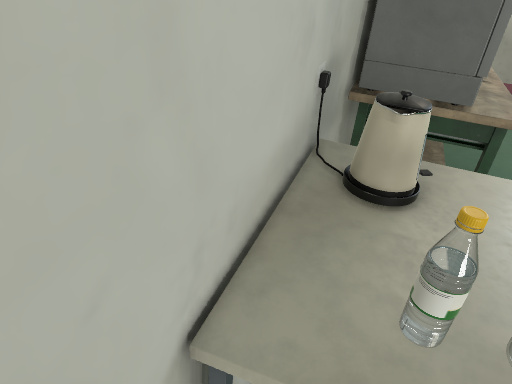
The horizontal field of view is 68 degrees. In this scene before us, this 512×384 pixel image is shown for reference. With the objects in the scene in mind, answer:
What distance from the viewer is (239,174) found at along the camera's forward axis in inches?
22.48

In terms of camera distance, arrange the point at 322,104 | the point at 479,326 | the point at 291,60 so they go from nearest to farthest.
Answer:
the point at 479,326
the point at 291,60
the point at 322,104

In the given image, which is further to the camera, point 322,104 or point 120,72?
point 322,104

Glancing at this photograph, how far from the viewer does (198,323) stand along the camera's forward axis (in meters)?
0.567

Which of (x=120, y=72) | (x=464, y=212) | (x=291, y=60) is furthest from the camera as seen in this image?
(x=291, y=60)

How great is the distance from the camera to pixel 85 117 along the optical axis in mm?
248

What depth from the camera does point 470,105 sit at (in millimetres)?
1505

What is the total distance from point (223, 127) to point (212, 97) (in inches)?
2.22

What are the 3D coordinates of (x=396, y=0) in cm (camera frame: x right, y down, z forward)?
(53.2, -72.5, 142.9)

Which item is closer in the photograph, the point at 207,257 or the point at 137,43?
the point at 137,43

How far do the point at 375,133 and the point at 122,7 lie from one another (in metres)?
0.663

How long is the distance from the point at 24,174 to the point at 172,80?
0.159 metres

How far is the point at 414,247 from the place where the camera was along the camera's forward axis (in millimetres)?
735

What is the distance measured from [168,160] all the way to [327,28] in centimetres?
70.7

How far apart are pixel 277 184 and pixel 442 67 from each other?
1.053 meters

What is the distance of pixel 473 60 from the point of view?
1.430 metres

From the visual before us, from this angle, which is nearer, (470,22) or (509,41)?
(470,22)

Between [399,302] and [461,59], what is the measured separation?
121.2cm

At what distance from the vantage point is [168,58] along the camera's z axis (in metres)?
0.320

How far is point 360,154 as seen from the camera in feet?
2.838

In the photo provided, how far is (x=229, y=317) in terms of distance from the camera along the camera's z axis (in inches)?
22.01

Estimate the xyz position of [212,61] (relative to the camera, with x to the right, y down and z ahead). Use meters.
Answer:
(-0.046, -0.137, 0.396)

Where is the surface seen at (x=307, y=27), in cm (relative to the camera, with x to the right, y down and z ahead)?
(10.0, -31.8, 73.0)
